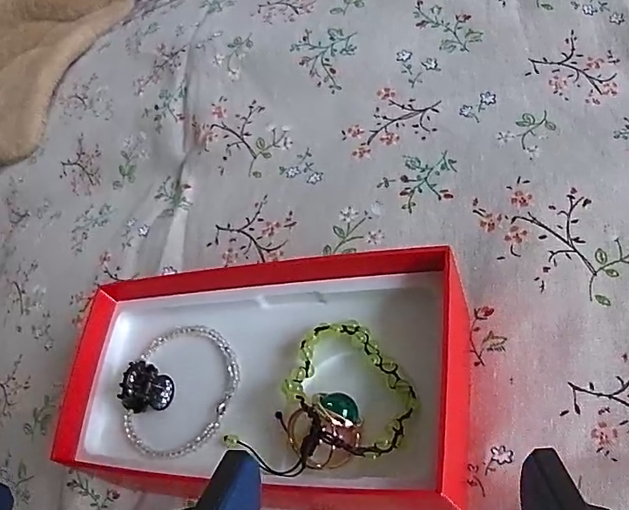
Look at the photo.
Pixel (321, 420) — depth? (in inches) ~7.2 inches
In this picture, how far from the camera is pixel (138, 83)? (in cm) ~42.9 centimeters
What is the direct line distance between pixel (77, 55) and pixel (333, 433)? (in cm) ~52.4 centimeters
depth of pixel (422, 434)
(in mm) ~178 millimeters
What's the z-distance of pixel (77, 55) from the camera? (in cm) ~52.4 centimeters
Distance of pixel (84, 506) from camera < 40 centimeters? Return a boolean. true
